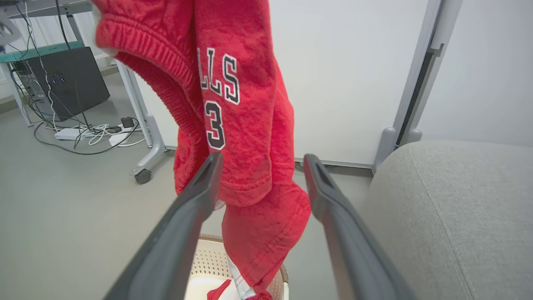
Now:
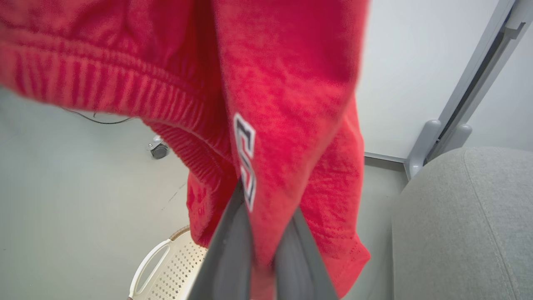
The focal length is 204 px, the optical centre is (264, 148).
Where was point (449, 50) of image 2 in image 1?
[391, 69]
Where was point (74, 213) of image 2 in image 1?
[56, 243]
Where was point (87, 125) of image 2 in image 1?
[67, 157]
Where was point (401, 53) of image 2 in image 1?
[353, 74]
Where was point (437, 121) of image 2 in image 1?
[392, 129]
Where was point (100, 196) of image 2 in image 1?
[83, 224]
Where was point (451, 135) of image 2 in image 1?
[406, 140]
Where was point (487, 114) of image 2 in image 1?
[432, 119]
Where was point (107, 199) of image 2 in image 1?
[90, 226]
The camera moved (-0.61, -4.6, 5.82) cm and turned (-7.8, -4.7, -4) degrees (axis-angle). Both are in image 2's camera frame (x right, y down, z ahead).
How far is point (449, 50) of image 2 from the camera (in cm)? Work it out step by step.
Match in image 1: (391, 69)
Lens distortion: too large to triangulate
Depth ~ 46.1 cm
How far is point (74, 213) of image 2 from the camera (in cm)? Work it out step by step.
Match in image 1: (56, 243)
Lens distortion: too large to triangulate
Depth ~ 66.4 cm
